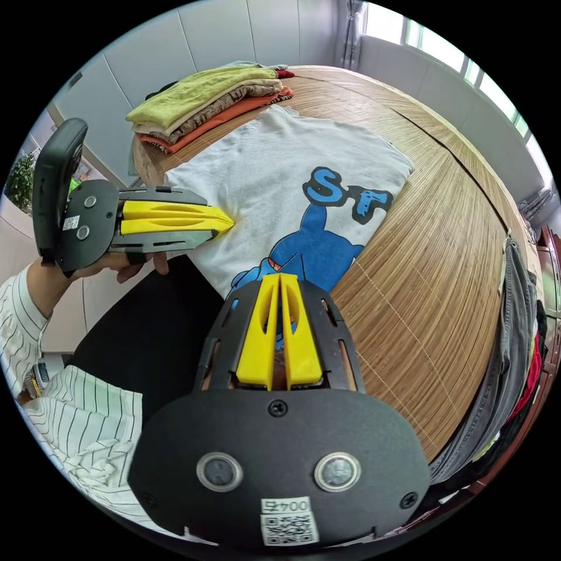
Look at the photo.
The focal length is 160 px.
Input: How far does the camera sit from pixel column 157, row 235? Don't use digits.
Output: One hundred eleven millimetres.
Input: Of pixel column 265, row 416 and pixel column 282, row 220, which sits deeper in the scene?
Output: Pixel column 282, row 220.
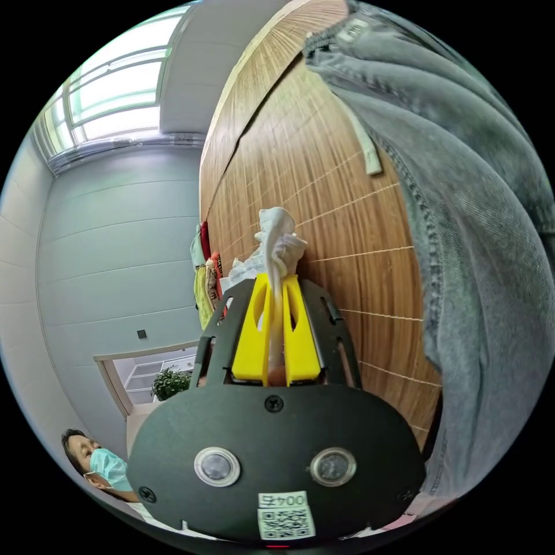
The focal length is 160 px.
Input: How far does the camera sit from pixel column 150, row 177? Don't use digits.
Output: One thousand three hundred sixty-five millimetres.
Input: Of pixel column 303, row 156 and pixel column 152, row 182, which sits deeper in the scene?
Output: Pixel column 152, row 182.
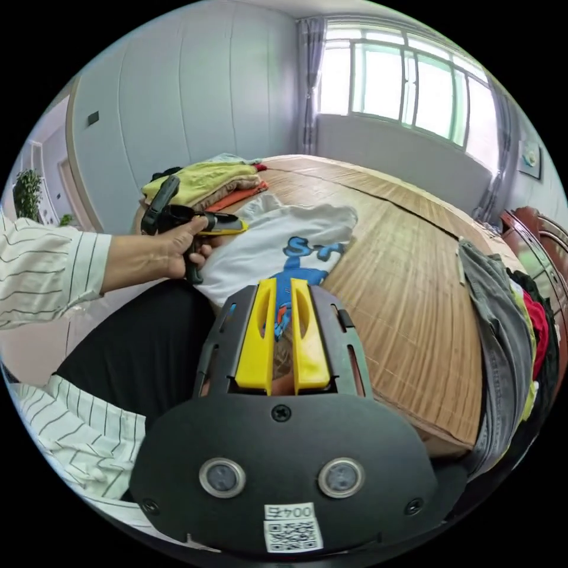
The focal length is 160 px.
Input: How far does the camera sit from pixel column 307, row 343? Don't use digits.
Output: Seventy-four millimetres.
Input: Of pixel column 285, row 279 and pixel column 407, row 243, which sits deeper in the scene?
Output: Pixel column 407, row 243.
